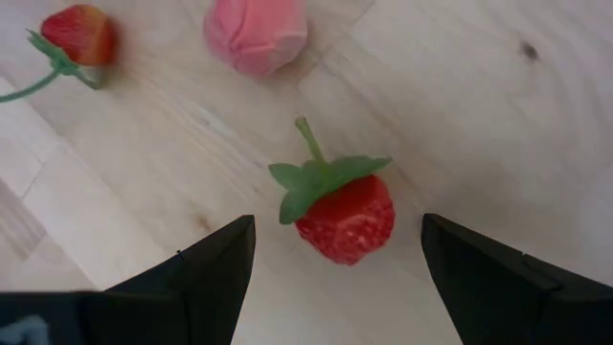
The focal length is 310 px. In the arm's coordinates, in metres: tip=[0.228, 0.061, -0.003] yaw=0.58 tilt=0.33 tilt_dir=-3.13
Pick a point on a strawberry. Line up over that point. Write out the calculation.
Strawberry: at (342, 208)
Spot straight below the gripper: (337, 227)
Offset right in the image ≈ 0.004 m
Offset up in the image ≈ 0.011 m
Image right, in the arm's axes = (cos(yaw), sin(yaw)) = (cos(0.58), sin(0.58)) = (0.836, 0.548)
Image up, in the arm's axes = (-sin(yaw), cos(yaw)) = (-0.548, 0.836)
Move = offset right × image right + offset up × image up = 0.004 × (0.836, 0.548) + 0.011 × (-0.548, 0.836) = (-0.003, 0.011) m
Target = tip + move = (0.228, 0.061) + (-0.003, 0.011) = (0.225, 0.072) m
Length of the move = √((-0.003)² + 0.011²) = 0.011 m
Lined up already (within 0.02 m)? 0.011 < 0.02, so yes
